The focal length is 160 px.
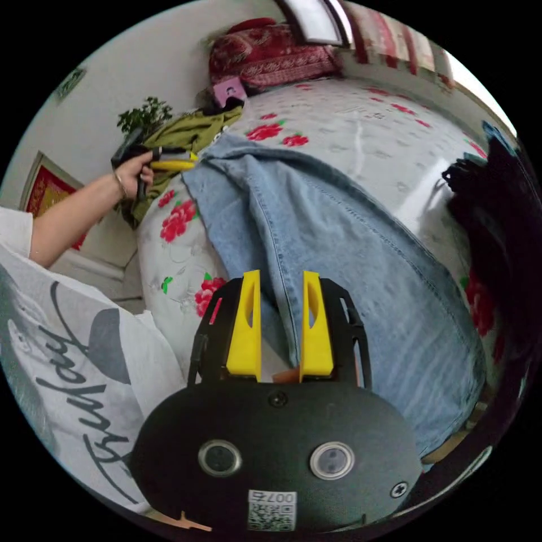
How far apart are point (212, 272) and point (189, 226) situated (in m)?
0.160

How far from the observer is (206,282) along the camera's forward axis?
0.286m

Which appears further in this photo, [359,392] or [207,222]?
[207,222]

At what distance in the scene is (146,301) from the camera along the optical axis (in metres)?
0.324

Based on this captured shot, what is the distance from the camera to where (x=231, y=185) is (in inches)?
13.16

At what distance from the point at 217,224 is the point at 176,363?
0.959 ft

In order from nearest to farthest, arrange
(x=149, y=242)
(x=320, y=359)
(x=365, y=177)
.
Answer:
(x=320, y=359) → (x=365, y=177) → (x=149, y=242)

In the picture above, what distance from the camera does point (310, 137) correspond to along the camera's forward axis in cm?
34.9

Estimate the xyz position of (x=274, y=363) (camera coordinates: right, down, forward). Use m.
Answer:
(0.006, 0.118, 0.205)

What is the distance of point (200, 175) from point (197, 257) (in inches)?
11.63

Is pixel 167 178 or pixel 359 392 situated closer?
pixel 359 392

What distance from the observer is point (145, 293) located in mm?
332

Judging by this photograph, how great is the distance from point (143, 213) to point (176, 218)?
0.764 feet

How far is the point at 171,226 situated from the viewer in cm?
37.7

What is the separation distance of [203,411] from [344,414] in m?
0.048

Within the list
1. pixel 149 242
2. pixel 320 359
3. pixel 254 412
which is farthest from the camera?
pixel 149 242

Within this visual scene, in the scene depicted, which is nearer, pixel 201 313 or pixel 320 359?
pixel 320 359

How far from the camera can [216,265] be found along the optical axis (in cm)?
29.0

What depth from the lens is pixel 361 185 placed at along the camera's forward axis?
260mm

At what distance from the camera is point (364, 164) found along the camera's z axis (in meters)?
0.274

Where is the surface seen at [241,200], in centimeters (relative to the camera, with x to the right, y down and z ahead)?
(-6.0, -16.3, 30.6)

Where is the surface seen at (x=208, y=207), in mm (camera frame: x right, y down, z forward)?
(-151, -172, 344)

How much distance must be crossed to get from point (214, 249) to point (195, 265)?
0.052m
